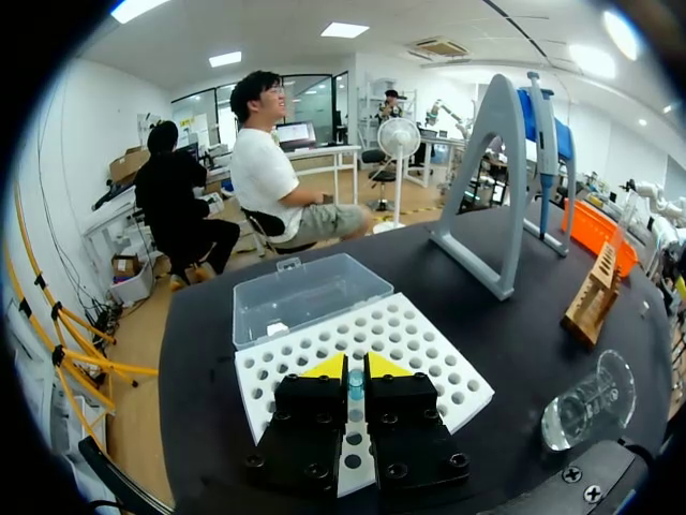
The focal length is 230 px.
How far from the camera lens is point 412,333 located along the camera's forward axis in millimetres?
151

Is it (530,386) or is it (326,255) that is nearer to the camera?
(530,386)

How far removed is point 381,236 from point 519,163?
245mm

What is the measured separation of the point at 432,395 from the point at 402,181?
3560 mm

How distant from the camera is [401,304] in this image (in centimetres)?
16.5

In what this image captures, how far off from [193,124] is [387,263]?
229.83 inches

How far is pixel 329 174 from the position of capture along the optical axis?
11.913ft

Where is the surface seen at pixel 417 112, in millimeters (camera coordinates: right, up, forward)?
(1436, 3559, 4149)

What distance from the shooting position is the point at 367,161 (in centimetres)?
224.9

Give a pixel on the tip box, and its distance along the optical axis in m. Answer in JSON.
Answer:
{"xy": [429, 342], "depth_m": 0.137}

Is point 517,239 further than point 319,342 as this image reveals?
Yes

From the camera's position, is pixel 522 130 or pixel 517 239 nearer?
pixel 522 130

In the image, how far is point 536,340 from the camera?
0.637ft

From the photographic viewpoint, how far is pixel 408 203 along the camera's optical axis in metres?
2.550

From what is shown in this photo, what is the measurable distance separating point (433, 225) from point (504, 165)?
185.1cm

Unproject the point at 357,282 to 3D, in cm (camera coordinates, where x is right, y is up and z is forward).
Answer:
(0.4, -1.5, 24.9)

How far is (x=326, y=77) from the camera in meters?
4.143

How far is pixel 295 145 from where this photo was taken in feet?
5.257
